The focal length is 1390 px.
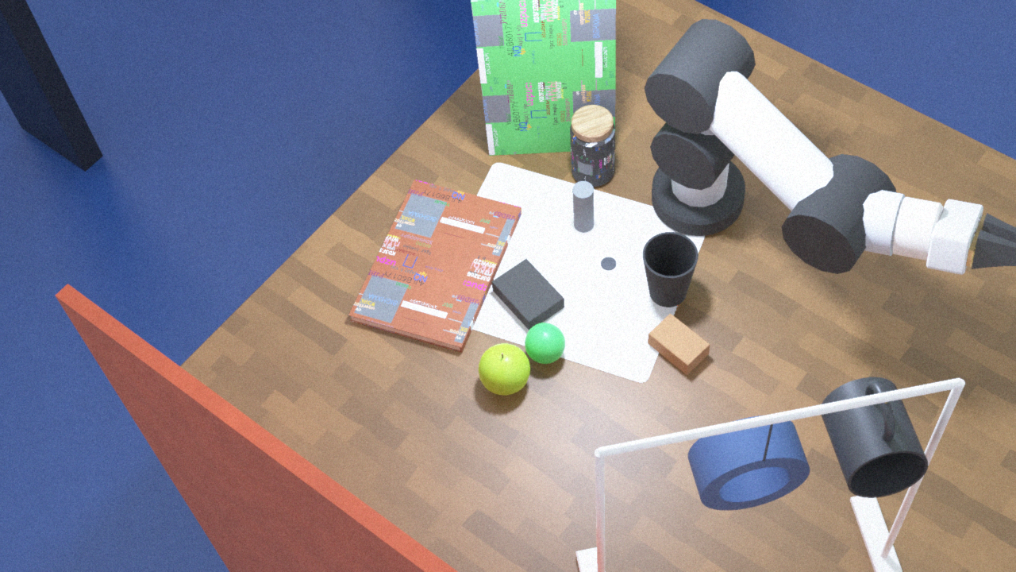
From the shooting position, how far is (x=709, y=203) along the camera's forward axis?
1915 mm

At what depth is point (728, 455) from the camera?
137.4cm

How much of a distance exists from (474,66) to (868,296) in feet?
5.068

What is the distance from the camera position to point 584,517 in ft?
5.642

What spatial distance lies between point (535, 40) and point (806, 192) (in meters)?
0.419

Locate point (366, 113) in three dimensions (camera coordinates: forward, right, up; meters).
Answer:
(3.150, -0.322, 0.392)

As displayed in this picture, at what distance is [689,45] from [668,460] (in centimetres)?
52.1

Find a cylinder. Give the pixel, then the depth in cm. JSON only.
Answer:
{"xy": [583, 206], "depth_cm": 189.7}

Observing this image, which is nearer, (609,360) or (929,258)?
(929,258)

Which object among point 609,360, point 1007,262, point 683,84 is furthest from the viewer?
point 609,360

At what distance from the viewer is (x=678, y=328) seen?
182.5 centimetres

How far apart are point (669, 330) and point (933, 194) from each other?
1.463 feet

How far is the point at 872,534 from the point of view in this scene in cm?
167.2

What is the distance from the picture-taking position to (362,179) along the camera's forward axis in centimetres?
304.8

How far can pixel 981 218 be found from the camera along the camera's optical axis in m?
1.657

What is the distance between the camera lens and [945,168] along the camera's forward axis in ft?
6.469

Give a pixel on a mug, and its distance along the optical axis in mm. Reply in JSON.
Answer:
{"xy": [875, 440], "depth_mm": 1320}

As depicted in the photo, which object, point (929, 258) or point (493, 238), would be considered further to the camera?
point (493, 238)

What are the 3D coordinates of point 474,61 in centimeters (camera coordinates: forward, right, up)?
(321.3, -7.8, 52.0)
